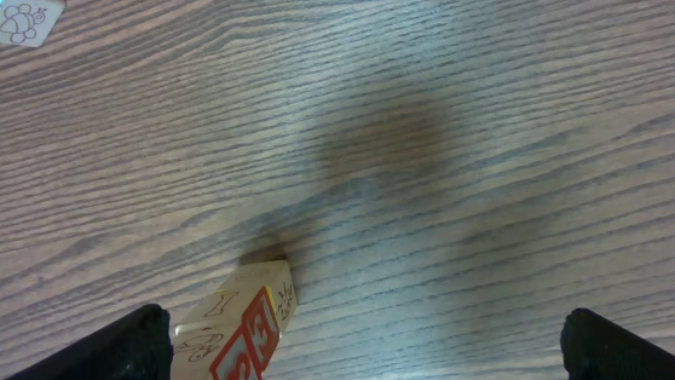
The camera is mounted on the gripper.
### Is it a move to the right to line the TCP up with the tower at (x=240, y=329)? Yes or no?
No.

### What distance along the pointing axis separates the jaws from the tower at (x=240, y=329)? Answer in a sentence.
Along where the gripper points, the separation between its tips and the tower at (x=240, y=329) is 46 millimeters.

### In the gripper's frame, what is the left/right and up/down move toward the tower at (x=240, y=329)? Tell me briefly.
You'd move 54 millimeters to the left and 47 millimeters down.

